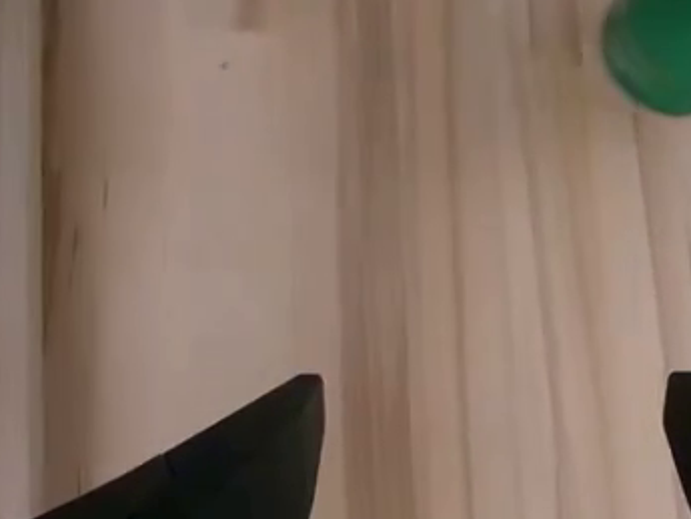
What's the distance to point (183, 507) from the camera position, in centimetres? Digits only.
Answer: 6
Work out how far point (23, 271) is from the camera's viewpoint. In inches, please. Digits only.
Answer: 9
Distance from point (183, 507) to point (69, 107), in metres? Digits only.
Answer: 0.25
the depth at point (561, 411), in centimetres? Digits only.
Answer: 27
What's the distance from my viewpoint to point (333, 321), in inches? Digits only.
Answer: 11
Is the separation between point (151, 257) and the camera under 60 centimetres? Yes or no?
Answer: yes
